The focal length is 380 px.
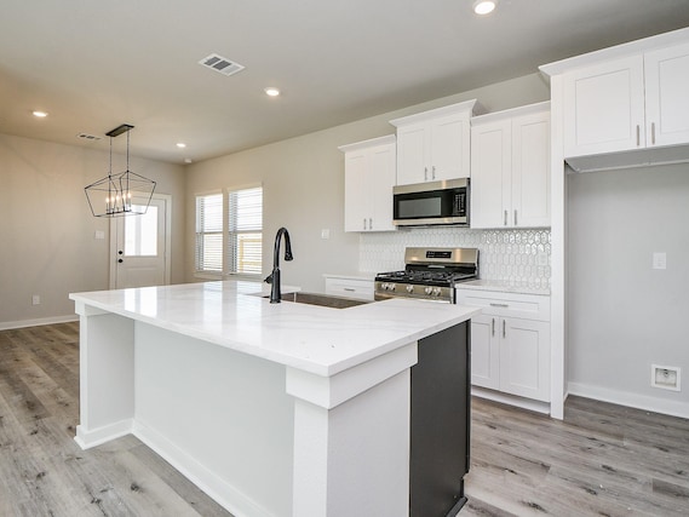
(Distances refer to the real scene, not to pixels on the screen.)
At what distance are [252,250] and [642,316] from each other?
4.71 metres

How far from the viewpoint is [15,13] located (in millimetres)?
2427

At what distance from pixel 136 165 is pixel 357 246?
427 centimetres

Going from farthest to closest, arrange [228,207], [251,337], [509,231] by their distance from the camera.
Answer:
[228,207], [509,231], [251,337]

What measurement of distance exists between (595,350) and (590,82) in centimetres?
196

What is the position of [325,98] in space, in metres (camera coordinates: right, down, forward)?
(-0.19, -1.57, 3.73)

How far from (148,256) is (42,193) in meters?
1.67

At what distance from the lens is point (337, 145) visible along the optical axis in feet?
15.0

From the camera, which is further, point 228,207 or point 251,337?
point 228,207

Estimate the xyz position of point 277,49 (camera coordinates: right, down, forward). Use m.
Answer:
(-0.49, -1.55, 2.82)

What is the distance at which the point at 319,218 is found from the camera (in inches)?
189

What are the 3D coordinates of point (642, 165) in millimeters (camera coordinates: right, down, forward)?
(2124, -665, 2706)

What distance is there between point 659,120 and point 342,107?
2.65 meters

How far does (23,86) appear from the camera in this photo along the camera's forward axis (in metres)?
3.50

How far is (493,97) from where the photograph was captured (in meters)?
3.38

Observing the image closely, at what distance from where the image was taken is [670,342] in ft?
8.79

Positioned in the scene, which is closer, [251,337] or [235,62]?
[251,337]

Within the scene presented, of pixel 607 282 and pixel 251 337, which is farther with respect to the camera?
pixel 607 282

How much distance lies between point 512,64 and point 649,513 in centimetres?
298

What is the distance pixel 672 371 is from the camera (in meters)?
2.66

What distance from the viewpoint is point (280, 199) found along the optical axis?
528cm

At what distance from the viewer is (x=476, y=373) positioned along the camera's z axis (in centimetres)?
294

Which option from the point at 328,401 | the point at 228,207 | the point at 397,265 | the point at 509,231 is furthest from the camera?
the point at 228,207
